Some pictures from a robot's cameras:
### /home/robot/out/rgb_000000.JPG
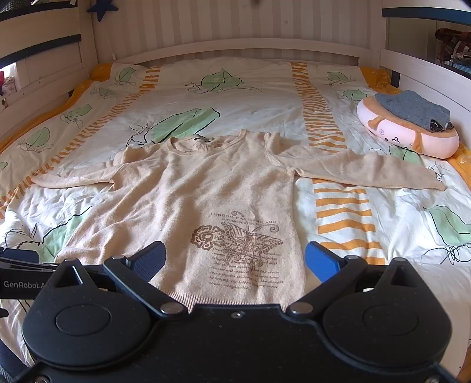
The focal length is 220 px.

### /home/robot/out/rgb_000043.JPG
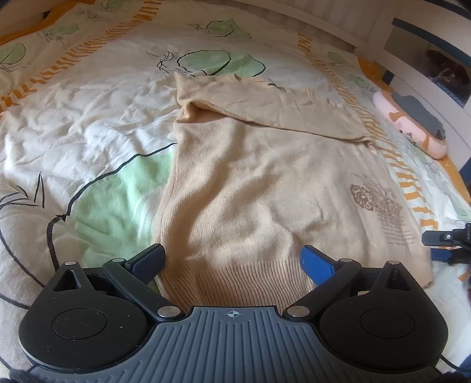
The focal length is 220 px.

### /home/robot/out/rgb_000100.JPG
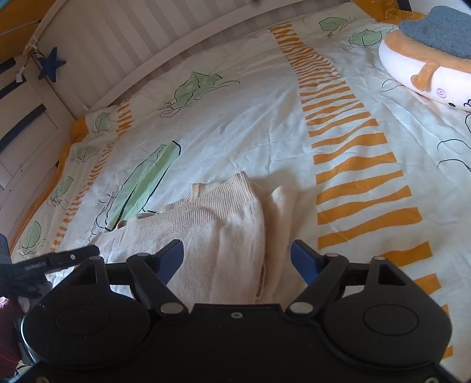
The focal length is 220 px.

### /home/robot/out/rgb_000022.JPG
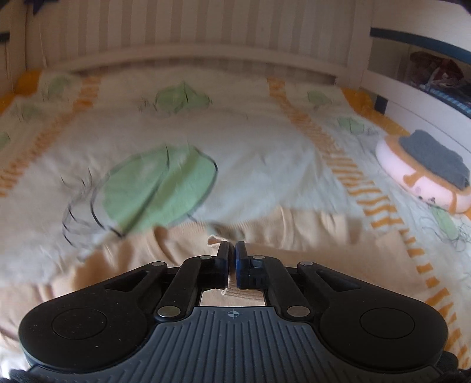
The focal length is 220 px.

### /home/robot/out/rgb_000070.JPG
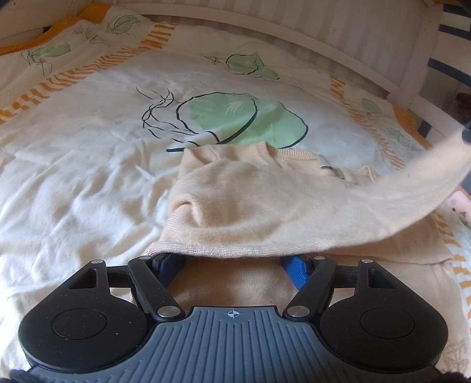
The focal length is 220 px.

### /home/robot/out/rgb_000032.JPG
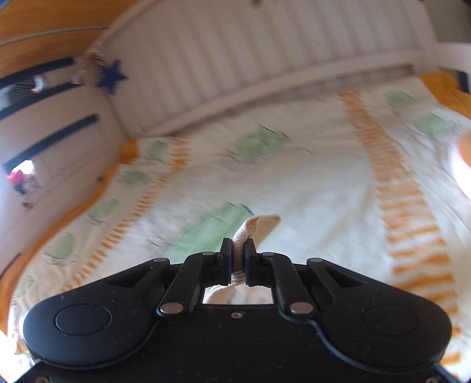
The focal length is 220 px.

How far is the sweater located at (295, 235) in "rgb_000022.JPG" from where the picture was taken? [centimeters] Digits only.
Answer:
28.0
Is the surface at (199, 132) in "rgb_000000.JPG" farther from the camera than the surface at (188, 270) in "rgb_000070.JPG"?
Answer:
yes
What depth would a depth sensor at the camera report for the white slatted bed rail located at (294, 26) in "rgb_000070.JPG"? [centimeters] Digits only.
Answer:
81.3
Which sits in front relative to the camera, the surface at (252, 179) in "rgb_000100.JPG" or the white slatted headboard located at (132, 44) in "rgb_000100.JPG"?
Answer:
surface at (252, 179) in "rgb_000100.JPG"
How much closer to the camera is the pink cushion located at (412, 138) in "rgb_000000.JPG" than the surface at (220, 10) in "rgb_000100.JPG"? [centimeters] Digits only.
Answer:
35.6
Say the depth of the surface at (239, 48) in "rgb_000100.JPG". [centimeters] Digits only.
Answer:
77.5
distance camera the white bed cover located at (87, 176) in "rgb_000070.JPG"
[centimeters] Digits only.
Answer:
16.5
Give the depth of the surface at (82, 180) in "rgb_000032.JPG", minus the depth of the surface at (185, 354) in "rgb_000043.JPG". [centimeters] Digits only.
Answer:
97.6
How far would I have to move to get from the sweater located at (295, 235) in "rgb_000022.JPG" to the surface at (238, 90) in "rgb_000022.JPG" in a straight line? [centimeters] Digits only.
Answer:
76.6
